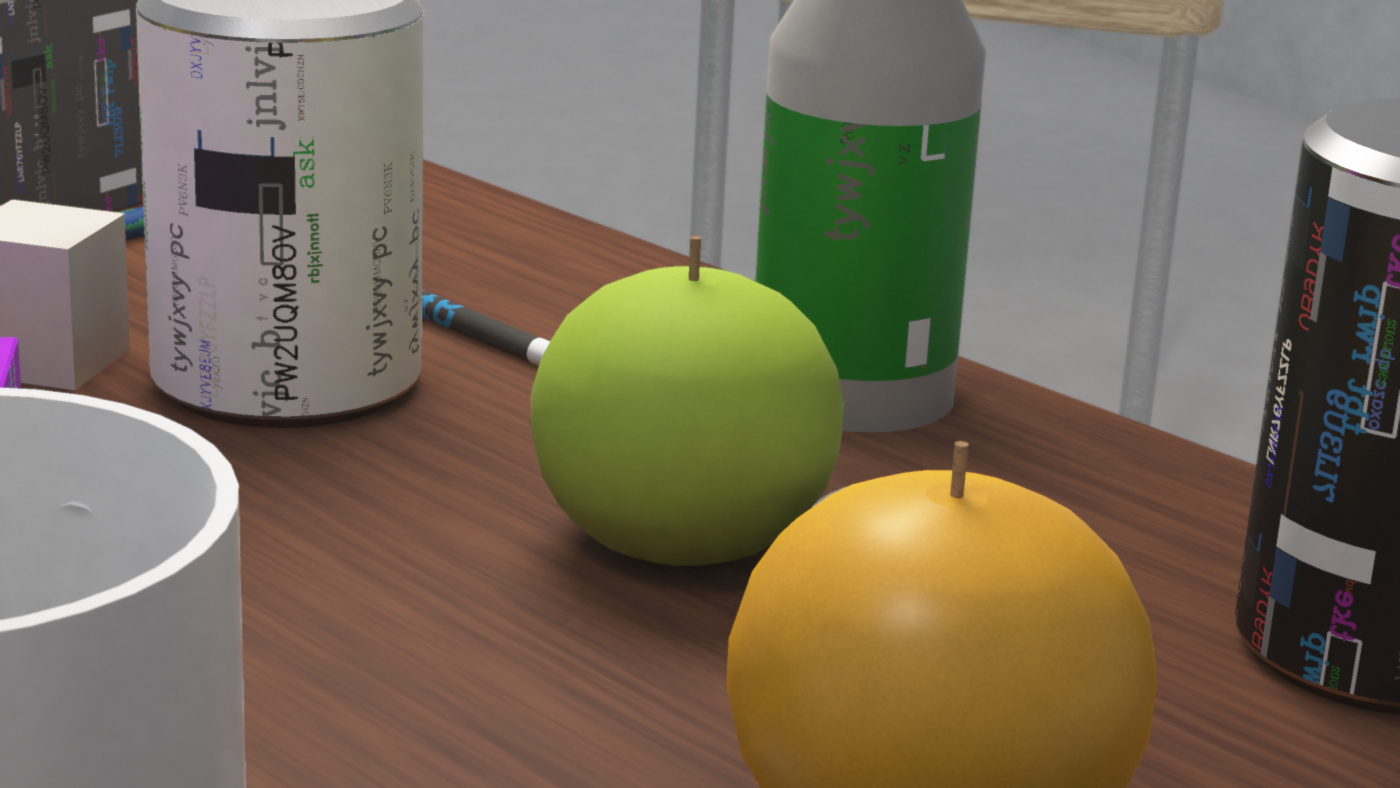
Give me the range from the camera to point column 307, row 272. 24.7 inches.
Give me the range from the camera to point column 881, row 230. 25.3 inches.
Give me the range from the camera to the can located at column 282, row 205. 24.4 inches.
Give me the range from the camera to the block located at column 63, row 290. 25.8 inches.
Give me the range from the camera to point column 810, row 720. 16.8 inches.
